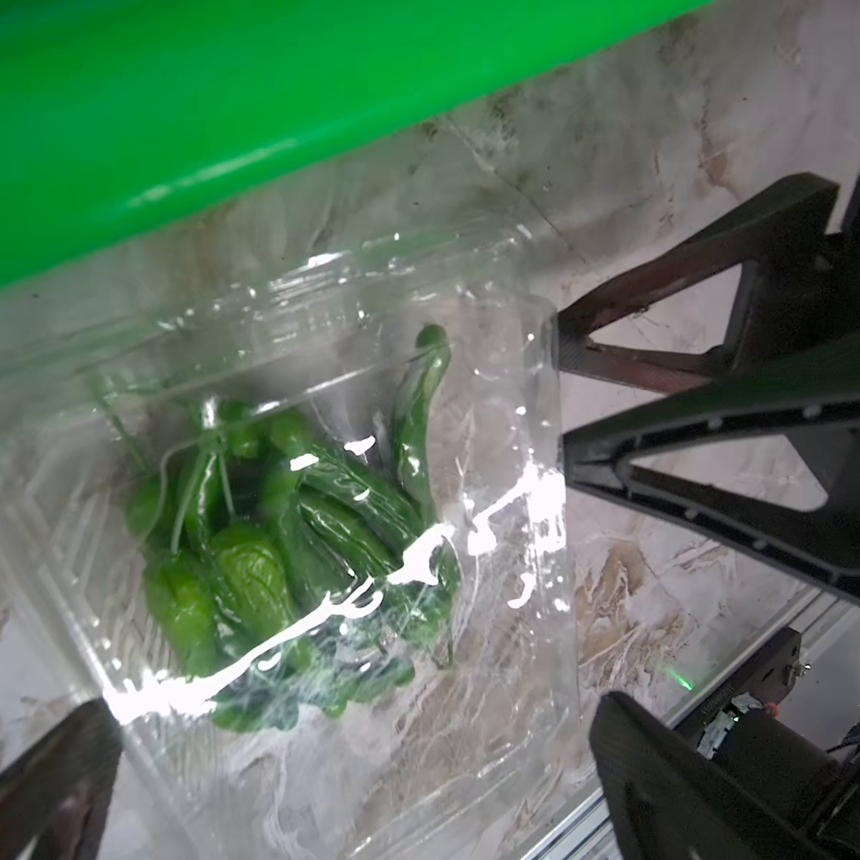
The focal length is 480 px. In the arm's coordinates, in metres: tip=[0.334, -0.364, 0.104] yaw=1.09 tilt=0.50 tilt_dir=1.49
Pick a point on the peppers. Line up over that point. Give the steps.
Peppers: pixel (246, 567)
Going straight down, the gripper lands at: (270, 568)
Gap right in the picture ~ -0.007 m
Gap up in the picture ~ 0.002 m
Picture right, in the arm's axes = (cos(yaw), sin(yaw)) = (cos(1.09), sin(1.09)) = (0.462, 0.887)
Picture up, in the arm's axes = (-sin(yaw), cos(yaw)) = (-0.887, 0.462)
Move = gap right * picture right + gap up * picture up = -0.007 * (0.462, 0.887) + 0.002 * (-0.887, 0.462) = (-0.005, -0.005) m
Goal = tip + move = (0.334, -0.364) + (-0.005, -0.005) = (0.329, -0.369) m
Length of the move = sqrt((-0.005)**2 + (-0.005)**2) = 0.007 m
Lined up before moving (within 0.02 m)? 0.007 < 0.02, so yes
